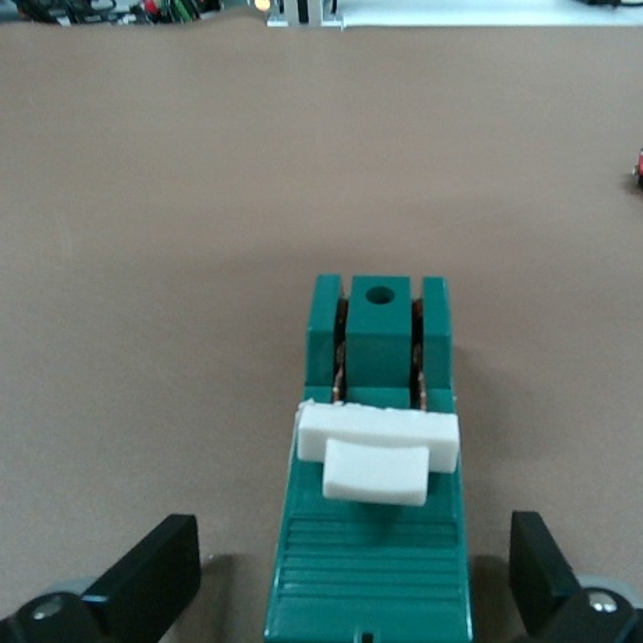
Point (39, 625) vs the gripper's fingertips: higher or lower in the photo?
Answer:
Lower.
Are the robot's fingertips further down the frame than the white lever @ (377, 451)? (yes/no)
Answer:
Yes.
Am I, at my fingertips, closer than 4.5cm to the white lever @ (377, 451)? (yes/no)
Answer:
No.
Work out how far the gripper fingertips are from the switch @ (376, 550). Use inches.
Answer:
2.0
